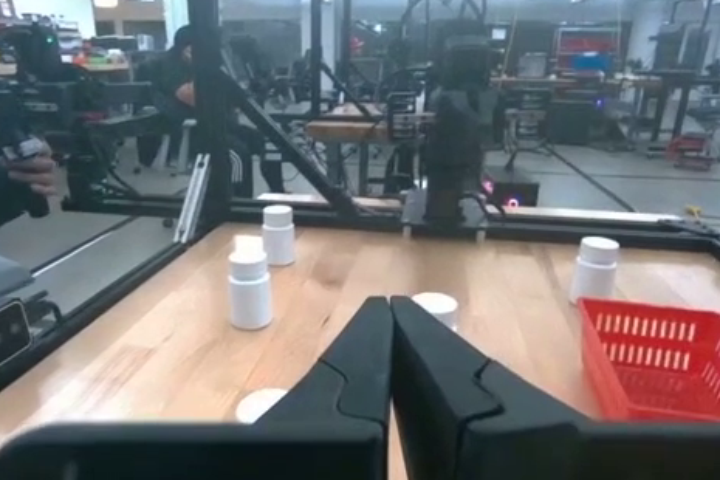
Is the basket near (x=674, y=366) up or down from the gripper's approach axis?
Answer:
To aim directly at the basket near (x=674, y=366), the end effector must shift, in its own frame, down.
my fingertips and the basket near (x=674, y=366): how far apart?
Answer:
The basket near (x=674, y=366) is located 41.3 centimeters from the end effector's fingertips.
